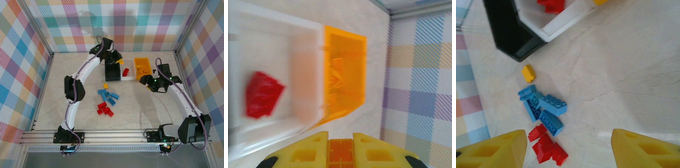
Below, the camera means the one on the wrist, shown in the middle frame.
In this photo, of the red lego at <261, 94> and the spot at pixel <381, 144>, the more distant one is the red lego at <261, 94>.
The red lego at <261, 94> and the spot at pixel <335, 108> are seventeen centimetres apart.
Between the orange lego at <340, 163> and the spot at pixel <432, 104>, the one that comes first in depth is the orange lego at <340, 163>.
The spot at pixel <344, 6> lies at roughly thirty-six centimetres from the camera.
The distance of the orange lego at <340, 163> from the spot at pixel <432, 104> is about fifty-seven centimetres.
